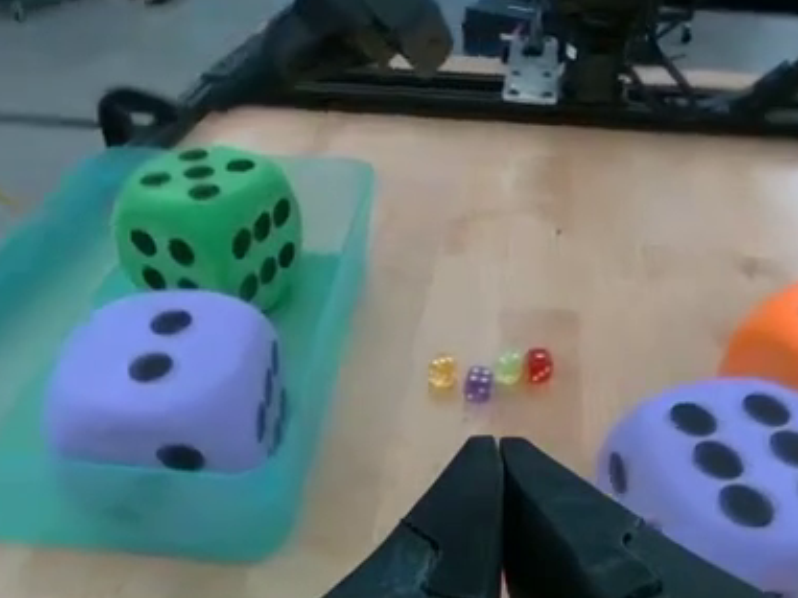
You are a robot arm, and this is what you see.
Question: If you push the green die at [207, 220] toward the centre of the photo, on which side of it are you, right or left?
Answer: left

Question: After applying np.flipud to the image, which would appear higher, the green die at [207, 220] or the purple die at [163, 381]?
Answer: the purple die

Question: From the wrist camera's view, on which side of the gripper, left or right, could another object sit without sharing the purple die at [163, 381]'s side?
Answer: right

Question: Would an arrow drawn from the gripper pointing away from the green die at [207, 220] aim to the left or right?
Answer: right

